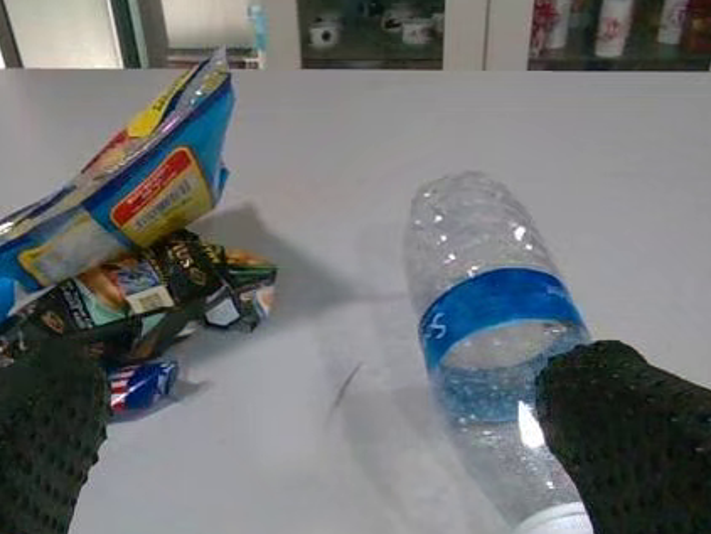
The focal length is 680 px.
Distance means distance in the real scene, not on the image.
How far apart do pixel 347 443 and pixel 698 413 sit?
16.1 centimetres

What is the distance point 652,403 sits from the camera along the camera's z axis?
0.259 ft

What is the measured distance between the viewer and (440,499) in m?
0.204

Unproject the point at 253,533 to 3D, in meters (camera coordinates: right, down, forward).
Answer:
(-0.031, 0.081, 0.194)

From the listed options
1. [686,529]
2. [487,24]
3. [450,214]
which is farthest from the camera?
[487,24]

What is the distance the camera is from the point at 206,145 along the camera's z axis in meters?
0.252

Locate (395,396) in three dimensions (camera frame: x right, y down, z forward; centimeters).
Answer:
(1.4, 4.8, 24.5)

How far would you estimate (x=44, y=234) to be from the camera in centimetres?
22.9

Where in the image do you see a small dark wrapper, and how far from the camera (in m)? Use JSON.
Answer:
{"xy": [138, 292], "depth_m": 0.260}

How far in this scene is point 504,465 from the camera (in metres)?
0.198

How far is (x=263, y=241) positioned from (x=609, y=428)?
279mm

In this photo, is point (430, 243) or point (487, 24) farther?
point (487, 24)

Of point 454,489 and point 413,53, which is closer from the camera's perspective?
point 454,489

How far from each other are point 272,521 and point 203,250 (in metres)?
0.126

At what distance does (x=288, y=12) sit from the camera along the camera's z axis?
1020mm

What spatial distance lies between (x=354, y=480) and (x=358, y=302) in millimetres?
101

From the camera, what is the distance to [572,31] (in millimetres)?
985

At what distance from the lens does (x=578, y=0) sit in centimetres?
96.6
